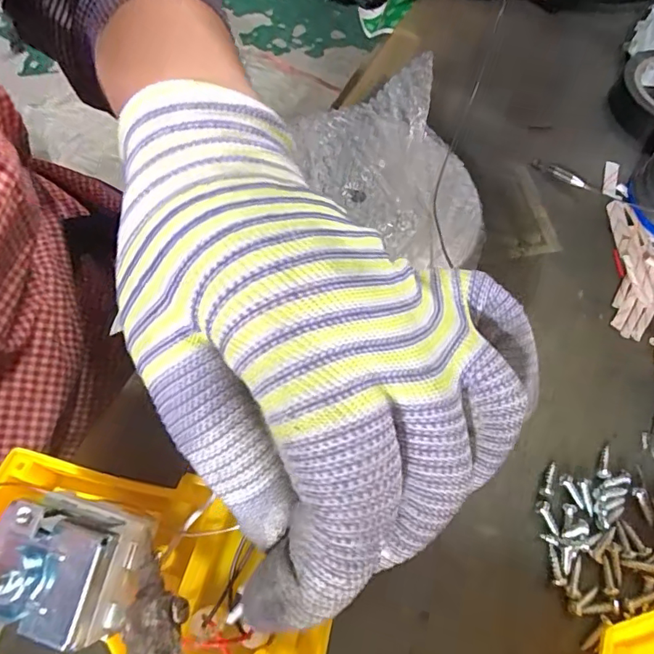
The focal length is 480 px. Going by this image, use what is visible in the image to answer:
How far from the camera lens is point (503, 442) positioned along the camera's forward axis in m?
0.122

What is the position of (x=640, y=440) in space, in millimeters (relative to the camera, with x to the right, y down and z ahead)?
(135, 48, 194)

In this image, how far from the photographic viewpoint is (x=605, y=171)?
0.252 metres

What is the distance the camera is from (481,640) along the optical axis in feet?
0.561

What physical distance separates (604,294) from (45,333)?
0.274 meters

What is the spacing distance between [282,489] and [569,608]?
0.127 meters

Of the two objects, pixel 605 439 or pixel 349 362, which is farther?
pixel 605 439

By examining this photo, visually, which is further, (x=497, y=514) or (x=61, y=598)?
(x=497, y=514)

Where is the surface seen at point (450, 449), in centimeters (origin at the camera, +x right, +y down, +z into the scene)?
(2.9, 2.8, 10.9)

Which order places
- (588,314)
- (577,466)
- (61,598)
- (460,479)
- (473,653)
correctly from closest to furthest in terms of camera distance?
(460,479) → (61,598) → (473,653) → (577,466) → (588,314)

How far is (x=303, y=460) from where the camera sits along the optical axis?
0.098 metres

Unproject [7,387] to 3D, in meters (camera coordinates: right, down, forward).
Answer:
(-0.142, 0.026, 0.235)

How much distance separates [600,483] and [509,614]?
6.1 cm

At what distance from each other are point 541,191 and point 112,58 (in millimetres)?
213

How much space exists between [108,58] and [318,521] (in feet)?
0.648

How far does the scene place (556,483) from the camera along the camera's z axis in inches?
7.30

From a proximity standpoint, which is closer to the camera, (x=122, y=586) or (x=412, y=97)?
(x=122, y=586)

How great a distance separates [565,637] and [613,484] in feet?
0.190

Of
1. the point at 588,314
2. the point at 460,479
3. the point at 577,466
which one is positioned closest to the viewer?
the point at 460,479

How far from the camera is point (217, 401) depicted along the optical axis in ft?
0.403

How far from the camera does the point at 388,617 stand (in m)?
0.174

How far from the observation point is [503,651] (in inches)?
6.64

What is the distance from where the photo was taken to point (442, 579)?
0.179m
